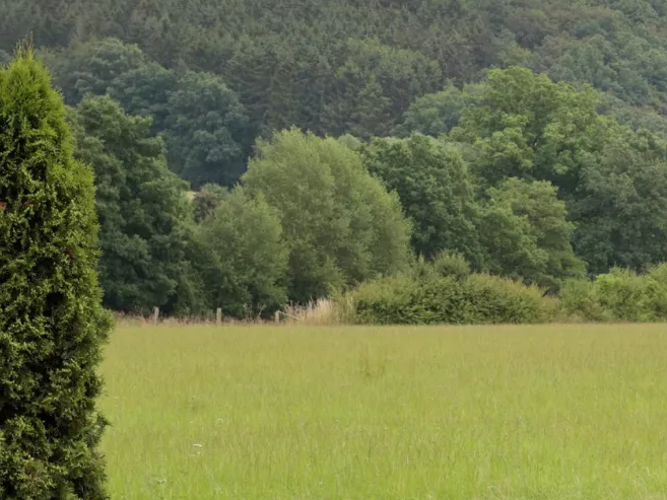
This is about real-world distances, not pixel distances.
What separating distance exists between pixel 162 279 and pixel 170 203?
127 inches

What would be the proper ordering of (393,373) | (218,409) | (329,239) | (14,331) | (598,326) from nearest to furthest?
(14,331)
(218,409)
(393,373)
(598,326)
(329,239)

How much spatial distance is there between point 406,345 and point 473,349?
2218 millimetres

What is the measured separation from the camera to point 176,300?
6062 centimetres

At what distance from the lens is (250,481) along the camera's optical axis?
1660 cm

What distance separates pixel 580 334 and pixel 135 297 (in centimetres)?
2287

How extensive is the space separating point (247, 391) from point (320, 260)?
44.6m

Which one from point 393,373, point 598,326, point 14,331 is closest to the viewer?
point 14,331

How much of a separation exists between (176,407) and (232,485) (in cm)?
703

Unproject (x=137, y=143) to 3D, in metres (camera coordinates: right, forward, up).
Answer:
(-7.95, 58.28, 4.35)

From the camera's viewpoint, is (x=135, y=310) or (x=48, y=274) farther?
(x=135, y=310)

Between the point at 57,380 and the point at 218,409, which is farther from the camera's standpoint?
the point at 218,409

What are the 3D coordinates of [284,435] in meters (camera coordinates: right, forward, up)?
(-0.67, 19.78, -2.60)

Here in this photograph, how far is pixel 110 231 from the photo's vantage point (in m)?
56.9

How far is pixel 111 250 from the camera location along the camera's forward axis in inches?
2246

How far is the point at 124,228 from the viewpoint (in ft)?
191

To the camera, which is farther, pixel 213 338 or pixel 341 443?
pixel 213 338

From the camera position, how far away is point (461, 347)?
35.4 metres

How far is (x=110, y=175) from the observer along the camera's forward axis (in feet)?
187

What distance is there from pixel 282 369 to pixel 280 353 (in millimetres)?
3753

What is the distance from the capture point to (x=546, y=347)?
1393 inches

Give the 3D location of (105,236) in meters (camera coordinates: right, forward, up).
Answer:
(-8.88, 55.92, 0.51)

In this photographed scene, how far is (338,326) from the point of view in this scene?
4927 cm
